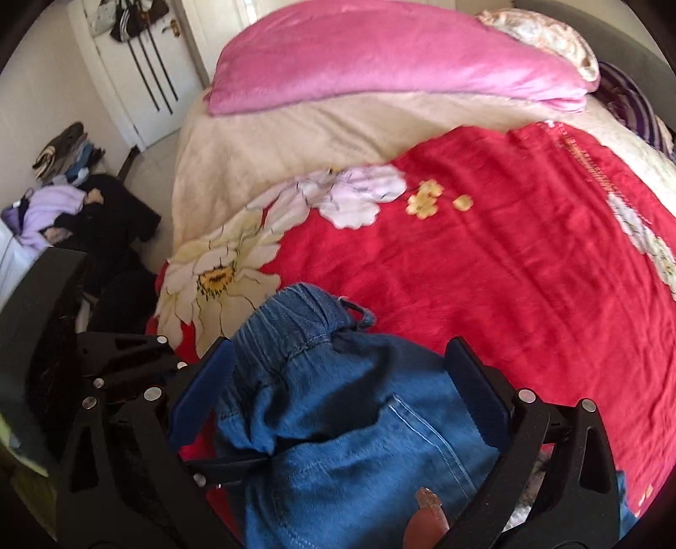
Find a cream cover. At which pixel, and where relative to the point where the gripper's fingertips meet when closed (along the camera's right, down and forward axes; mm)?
(262, 142), offset (-109, -219, 203)

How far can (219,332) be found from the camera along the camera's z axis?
180 mm

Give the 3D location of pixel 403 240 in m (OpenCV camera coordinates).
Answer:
(0.051, -0.023, 0.196)

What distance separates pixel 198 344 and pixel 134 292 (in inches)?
7.97

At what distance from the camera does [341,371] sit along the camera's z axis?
101 millimetres

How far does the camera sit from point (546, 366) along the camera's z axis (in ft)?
0.402

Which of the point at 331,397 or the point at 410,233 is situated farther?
the point at 410,233

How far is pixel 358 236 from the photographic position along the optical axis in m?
0.198

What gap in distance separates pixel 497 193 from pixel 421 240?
9.7 centimetres

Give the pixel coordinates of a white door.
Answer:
[145, 73]

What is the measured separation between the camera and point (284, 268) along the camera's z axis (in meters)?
0.187

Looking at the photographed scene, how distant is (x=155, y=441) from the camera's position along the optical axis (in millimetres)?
45

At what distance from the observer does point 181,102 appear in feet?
5.622

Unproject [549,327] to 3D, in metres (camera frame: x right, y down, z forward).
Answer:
(0.150, 0.041, 0.136)

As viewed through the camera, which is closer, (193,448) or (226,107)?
(193,448)

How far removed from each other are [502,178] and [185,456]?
0.354 metres

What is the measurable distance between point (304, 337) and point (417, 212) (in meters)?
0.153

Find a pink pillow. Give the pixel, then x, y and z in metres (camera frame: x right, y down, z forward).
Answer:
[380,53], at (0.077, -0.395, 0.351)

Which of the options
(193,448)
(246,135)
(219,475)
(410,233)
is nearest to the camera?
(219,475)

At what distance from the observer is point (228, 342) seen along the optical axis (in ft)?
0.337

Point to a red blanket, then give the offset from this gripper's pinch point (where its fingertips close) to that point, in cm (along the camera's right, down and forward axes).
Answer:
(507, 269), offset (12.7, -3.6, 3.9)
